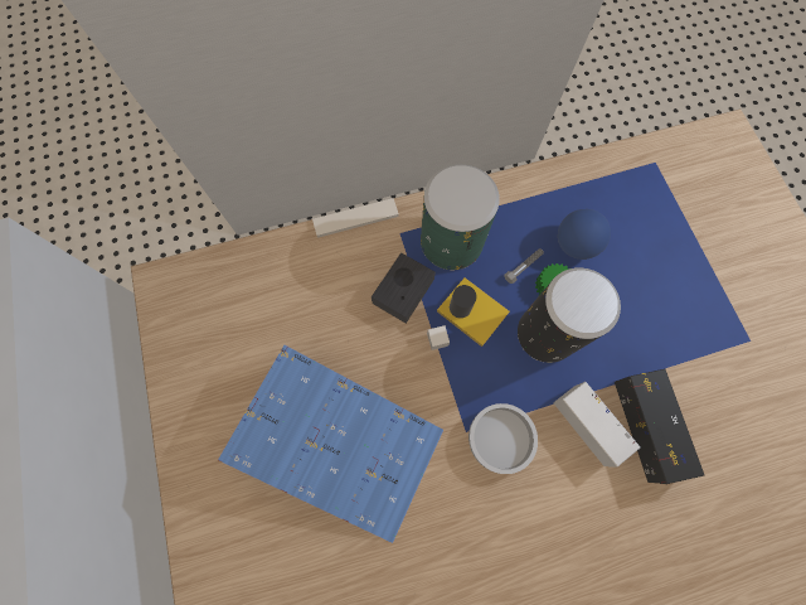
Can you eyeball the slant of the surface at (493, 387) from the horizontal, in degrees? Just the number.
0

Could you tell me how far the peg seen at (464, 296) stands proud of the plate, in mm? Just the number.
40

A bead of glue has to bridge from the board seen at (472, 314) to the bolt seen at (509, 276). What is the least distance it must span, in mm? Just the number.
29

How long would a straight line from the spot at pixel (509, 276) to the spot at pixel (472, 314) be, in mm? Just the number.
61

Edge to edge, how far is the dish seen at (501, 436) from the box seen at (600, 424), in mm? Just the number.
35

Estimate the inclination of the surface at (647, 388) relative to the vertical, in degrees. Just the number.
90

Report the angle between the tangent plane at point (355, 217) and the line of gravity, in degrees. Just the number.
89

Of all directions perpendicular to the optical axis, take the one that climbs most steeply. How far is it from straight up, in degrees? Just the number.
72

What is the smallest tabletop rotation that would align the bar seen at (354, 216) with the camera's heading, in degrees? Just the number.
74

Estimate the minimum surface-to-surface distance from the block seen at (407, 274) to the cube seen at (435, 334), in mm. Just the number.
26

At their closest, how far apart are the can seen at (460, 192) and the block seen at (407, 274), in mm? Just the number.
14

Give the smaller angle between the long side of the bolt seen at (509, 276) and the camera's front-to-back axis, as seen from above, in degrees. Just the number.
49

